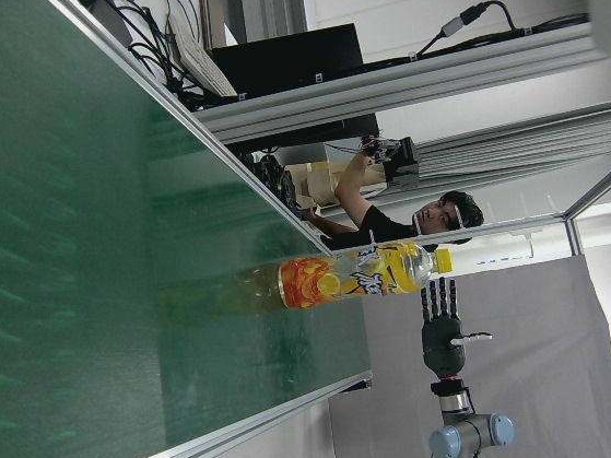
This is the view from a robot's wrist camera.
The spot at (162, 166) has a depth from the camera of 14.9 in.
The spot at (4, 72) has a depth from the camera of 9.3 in.
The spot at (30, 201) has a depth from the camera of 9.4 in.
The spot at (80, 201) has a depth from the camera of 10.8 in.
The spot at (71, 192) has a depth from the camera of 10.6 in.
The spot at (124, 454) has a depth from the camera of 10.7 in.
